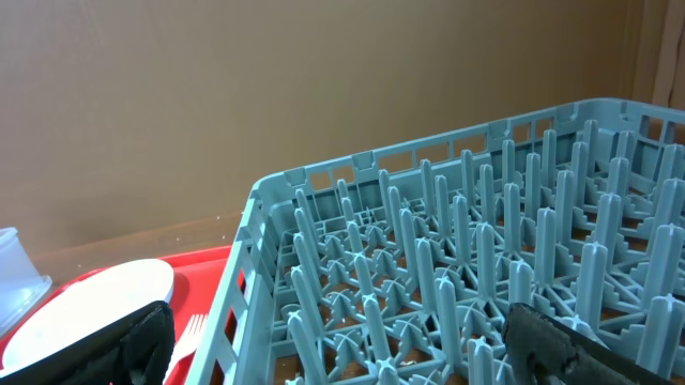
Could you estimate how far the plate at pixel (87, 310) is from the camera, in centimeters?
I'd say 43.9 cm.
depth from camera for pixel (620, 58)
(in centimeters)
It's roughly 56.3 cm from the lens.
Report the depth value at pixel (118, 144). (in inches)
Roughly 23.1 in from the viewpoint.
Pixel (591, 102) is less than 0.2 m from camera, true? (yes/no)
no
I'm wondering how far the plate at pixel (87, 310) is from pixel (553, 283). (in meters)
~0.536 m
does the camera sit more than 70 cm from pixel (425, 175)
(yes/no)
no
